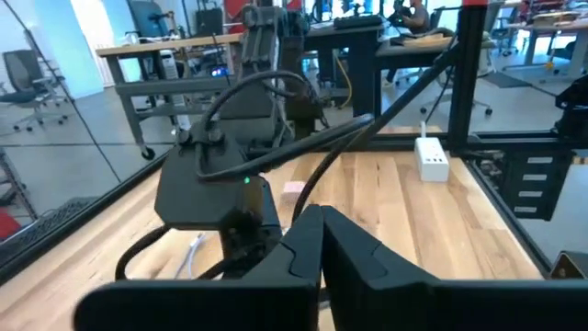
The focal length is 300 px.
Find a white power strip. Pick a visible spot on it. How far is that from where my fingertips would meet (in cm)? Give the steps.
Where the fingertips would meet: at (324, 220), depth ≈ 11.0 cm
White power strip: at (432, 159), depth ≈ 56.7 cm
Forward = object depth - fingertip depth = 56.7 - 11.0 = 45.7 cm
Right of the fingertips ≈ 24.9 cm
Down from the fingertips ≈ -3.6 cm
Total distance = √(forward² + right² + down²) = √(45.7² + 24.9² + (-3.6)²) = 52.2 cm
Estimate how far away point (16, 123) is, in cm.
395.5
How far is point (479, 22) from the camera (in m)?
0.558
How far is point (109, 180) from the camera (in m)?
2.581
